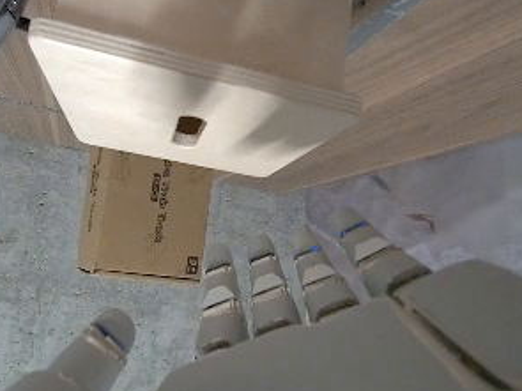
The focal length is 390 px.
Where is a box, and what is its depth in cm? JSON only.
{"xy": [147, 191], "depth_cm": 47.2}
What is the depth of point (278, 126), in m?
0.21
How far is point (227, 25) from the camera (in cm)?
17.8
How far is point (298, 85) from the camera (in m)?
0.18
